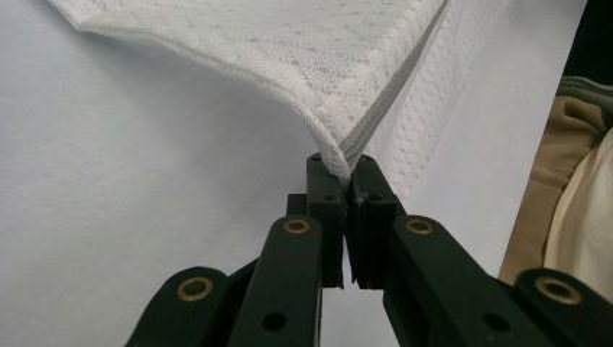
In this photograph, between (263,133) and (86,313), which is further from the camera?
(263,133)

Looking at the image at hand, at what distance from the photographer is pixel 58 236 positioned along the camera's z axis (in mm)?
97

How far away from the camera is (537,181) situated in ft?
0.805

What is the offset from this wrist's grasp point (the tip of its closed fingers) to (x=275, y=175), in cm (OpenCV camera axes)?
(-2.3, -0.1, 1.9)

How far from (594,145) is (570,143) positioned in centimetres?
1.9

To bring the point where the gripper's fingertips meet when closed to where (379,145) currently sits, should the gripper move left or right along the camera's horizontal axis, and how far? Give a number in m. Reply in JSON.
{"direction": "right", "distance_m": 0.026}

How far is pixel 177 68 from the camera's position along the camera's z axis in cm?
12.5

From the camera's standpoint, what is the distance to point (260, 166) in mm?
129

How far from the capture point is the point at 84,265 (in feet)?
0.322

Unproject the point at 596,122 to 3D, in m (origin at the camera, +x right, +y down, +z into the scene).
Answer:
(0.231, -0.041, 0.249)

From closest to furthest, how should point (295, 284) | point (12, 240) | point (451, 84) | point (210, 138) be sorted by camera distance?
point (295, 284), point (12, 240), point (210, 138), point (451, 84)

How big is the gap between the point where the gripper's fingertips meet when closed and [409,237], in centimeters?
4.7

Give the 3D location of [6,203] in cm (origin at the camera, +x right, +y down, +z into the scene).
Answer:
(-9.1, 0.9, 9.5)

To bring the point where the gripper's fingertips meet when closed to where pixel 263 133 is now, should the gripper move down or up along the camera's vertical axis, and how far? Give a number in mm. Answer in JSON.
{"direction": "up", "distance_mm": 19}

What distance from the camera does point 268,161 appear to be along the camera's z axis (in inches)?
5.17

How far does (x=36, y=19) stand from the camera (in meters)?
0.110

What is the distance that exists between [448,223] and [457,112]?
0.231 feet

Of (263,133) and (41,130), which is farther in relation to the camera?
(263,133)

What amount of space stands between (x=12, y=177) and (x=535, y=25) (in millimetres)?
340

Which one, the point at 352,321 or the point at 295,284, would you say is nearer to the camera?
the point at 295,284

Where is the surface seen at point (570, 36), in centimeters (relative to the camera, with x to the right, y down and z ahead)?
(23.0, -11.9, 27.2)

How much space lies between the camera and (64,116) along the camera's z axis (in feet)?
0.348

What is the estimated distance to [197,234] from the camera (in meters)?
0.113

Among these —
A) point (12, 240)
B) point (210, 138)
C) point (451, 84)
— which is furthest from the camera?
point (451, 84)

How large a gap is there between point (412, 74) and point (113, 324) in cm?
17.6

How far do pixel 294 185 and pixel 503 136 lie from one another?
0.154m

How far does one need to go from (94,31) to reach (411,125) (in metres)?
0.146
